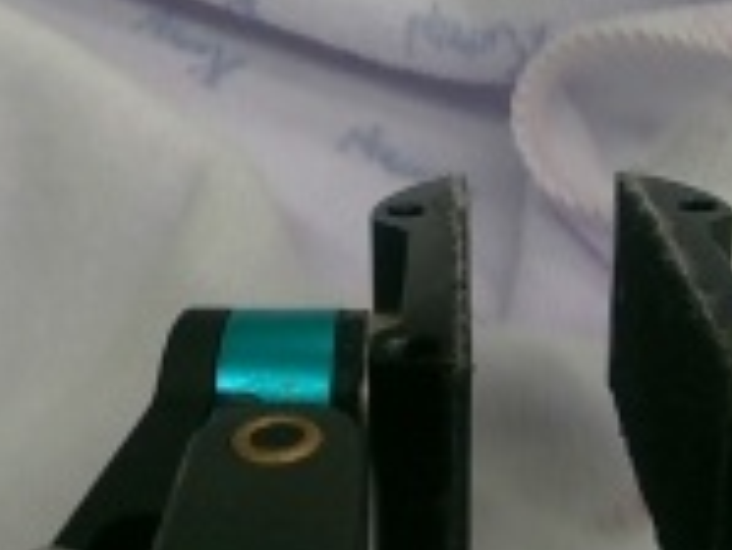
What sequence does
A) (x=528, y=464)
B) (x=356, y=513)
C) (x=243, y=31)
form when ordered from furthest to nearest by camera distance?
(x=243, y=31)
(x=528, y=464)
(x=356, y=513)

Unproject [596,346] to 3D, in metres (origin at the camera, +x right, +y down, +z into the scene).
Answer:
(0.036, 0.011, 0.165)

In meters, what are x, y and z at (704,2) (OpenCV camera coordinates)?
(0.054, -0.044, 0.166)

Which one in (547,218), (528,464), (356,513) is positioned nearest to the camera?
(356,513)

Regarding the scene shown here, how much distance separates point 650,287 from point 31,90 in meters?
0.130

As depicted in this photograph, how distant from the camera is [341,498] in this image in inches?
2.50

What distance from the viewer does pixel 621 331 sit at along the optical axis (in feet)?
0.361

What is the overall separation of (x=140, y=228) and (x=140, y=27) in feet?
0.199

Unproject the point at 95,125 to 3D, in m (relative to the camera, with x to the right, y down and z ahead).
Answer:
(-0.045, -0.025, 0.182)

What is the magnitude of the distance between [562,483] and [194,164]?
7.7 cm

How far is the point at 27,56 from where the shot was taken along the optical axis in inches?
7.54

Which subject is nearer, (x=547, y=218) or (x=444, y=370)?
(x=444, y=370)

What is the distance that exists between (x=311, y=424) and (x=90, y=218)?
11.6cm

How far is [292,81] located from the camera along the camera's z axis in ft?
0.670

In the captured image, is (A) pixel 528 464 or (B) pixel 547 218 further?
(B) pixel 547 218

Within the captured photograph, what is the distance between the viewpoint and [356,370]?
8.1cm

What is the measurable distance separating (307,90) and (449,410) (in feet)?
0.432

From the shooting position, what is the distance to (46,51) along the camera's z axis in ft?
0.628

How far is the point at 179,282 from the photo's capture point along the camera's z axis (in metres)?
0.169

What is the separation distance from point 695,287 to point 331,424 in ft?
0.107

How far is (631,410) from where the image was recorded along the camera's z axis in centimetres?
10.3

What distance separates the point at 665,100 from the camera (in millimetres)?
170

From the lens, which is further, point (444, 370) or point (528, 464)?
point (528, 464)
